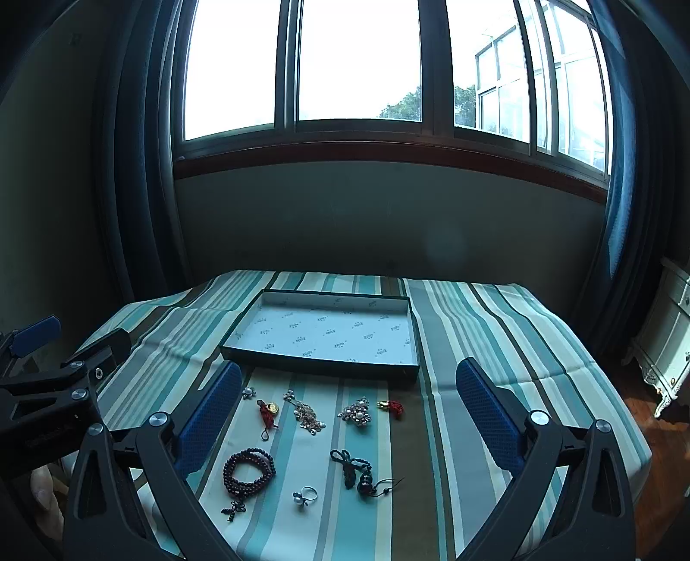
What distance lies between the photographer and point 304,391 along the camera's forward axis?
1.248 feet

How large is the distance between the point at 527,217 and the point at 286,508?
1.179m

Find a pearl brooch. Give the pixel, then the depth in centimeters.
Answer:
(357, 411), 33.1 centimeters

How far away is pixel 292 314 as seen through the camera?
1.863 feet

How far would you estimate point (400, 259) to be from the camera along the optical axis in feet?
3.304

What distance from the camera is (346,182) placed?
88.4cm

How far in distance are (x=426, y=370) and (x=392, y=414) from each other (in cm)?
11.0

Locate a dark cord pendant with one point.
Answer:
(365,486)

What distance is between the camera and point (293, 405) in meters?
0.356

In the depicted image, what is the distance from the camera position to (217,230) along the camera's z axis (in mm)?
994

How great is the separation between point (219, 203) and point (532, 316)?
1.144 meters

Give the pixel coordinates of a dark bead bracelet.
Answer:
[249,472]

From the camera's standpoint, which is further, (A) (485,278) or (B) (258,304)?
(A) (485,278)

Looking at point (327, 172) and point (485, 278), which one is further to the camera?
point (485, 278)

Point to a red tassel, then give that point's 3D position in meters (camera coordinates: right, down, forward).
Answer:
(391, 406), at (0.063, 0.164, 0.342)

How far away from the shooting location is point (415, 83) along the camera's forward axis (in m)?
0.815

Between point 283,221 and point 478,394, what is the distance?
3.192ft

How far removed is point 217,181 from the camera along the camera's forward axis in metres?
0.897

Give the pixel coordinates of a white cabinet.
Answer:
[664, 345]

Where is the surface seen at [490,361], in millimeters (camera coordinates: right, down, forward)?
(264, 132, 422)

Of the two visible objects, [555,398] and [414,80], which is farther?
[414,80]

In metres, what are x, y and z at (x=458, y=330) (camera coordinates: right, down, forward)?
(0.233, 0.085, 0.515)

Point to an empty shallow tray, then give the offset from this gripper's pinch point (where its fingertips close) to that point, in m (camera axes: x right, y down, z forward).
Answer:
(413, 327), offset (0.123, 0.034, 0.347)
